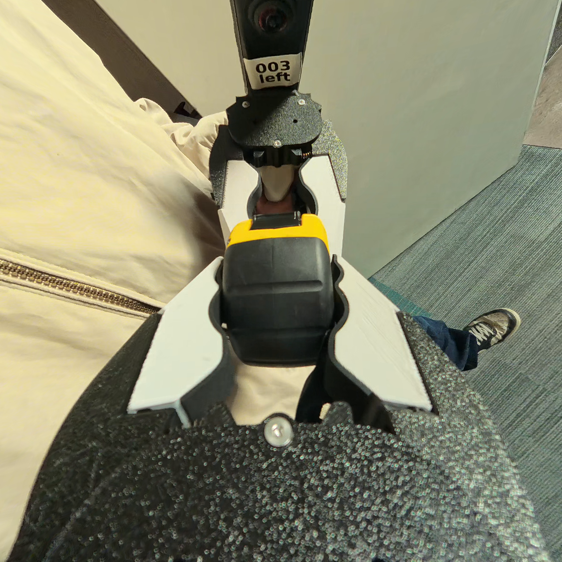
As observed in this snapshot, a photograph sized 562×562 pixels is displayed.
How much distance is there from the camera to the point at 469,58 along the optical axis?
2.198ft

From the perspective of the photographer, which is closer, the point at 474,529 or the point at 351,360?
the point at 474,529

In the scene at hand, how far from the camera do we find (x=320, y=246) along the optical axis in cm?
10.0

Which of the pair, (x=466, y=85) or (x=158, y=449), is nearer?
(x=158, y=449)

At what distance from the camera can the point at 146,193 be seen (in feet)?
0.685

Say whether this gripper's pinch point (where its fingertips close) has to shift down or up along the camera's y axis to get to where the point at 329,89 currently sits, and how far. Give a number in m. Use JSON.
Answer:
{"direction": "up", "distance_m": 0.458}

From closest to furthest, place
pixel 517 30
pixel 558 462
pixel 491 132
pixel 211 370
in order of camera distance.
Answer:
pixel 211 370, pixel 517 30, pixel 558 462, pixel 491 132

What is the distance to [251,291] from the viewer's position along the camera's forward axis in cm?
9.4

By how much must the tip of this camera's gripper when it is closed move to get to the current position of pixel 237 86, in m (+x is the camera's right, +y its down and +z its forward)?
(-0.091, -0.395, 0.345)

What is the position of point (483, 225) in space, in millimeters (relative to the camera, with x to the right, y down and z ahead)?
(961, -264, 1118)

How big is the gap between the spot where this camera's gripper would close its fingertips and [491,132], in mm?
1243

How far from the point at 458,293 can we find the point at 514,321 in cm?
21.6

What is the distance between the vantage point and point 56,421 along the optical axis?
12.7cm

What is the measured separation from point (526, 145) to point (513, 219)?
0.400 metres

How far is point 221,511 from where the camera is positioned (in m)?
0.041

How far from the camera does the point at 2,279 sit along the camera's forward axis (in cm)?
12.8

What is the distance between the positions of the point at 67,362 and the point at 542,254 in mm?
1461

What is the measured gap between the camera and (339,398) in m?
0.072

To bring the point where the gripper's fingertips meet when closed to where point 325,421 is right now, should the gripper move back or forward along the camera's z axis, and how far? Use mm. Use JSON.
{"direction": "back", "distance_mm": 97}

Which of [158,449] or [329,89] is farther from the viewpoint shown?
[329,89]

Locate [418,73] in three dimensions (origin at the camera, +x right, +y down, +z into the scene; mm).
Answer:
(375, -566, 643)

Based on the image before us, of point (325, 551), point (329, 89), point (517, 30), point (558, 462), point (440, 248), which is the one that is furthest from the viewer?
point (440, 248)

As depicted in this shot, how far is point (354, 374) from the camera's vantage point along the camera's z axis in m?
0.068

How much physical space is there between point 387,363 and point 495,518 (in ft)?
0.112

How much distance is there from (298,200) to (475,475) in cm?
19.8

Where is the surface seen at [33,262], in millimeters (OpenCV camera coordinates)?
(-148, -11, 141)

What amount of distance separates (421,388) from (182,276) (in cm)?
19.5
